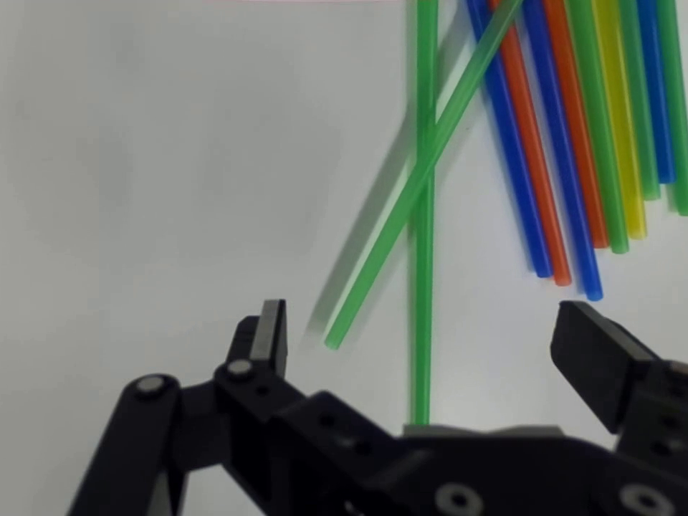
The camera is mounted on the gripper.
When you look at this photo, can you tell me which of the two, the green straw seen at x=422, y=287 or pixel x=358, y=458, is positioned farther away from the camera that took it?
Answer: green straw seen at x=422, y=287
Is pixel x=357, y=314 less than 10 cm from the camera? (Y/N)
Answer: N
What depth does the camera see pixel x=74, y=337 at? Report lengths in cm. Number only.
Answer: 22.9
depth from camera for pixel x=641, y=87
Report lengths in cm. Number only.
Answer: 21.8
depth of pixel x=489, y=374
Report lengths in cm. Number only.
Answer: 27.4
What's the 3D distance pixel x=357, y=314 to pixel x=76, y=257? Report lengths in cm. Number only.
Answer: 13.4
Give the depth of pixel x=76, y=257 relative to the camera. Report lengths in cm. Number only.
Answer: 21.4
How far does the camera sit from pixel x=491, y=242? Report lengths in cm. Number only.
Answer: 24.2
